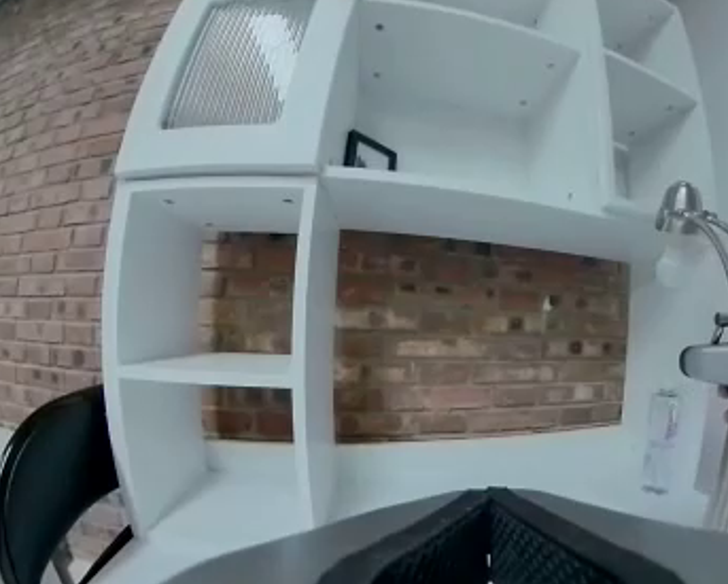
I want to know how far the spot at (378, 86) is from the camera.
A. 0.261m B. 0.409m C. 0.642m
C
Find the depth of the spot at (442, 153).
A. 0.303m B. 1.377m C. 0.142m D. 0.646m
D
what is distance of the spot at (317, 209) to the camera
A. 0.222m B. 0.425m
B
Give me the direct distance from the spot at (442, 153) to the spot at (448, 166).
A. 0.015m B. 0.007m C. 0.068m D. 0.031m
D
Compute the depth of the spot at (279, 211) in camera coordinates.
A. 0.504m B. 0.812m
A
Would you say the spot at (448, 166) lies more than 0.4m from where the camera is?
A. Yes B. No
A
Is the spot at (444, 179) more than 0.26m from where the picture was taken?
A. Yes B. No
A
